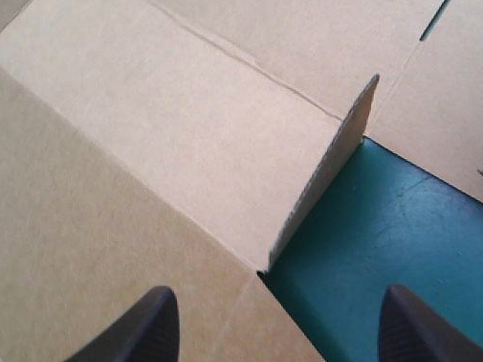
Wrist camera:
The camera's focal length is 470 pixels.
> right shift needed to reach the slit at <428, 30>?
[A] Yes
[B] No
A
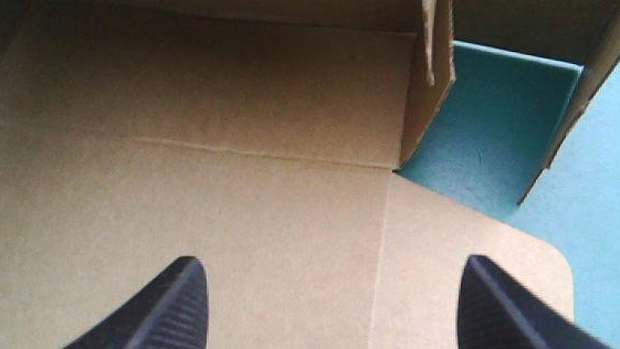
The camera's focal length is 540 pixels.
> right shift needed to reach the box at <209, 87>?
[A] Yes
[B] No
B
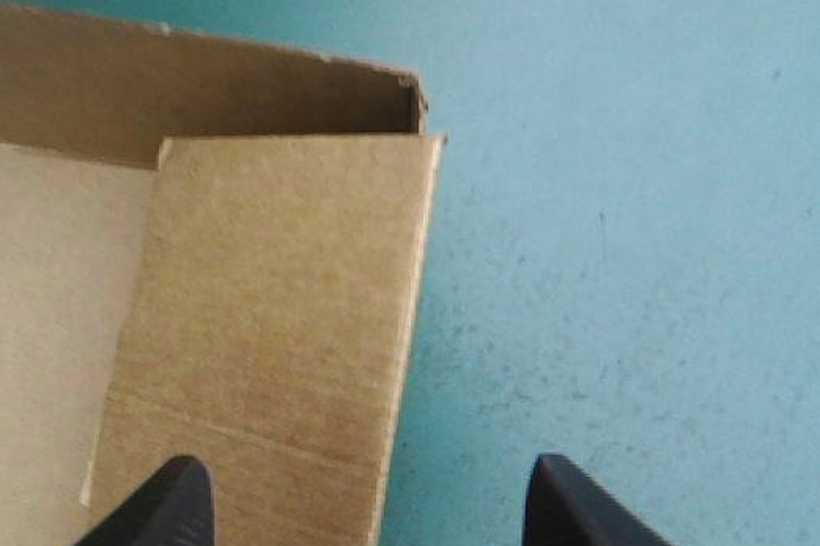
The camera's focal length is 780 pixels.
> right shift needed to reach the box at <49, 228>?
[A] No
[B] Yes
A
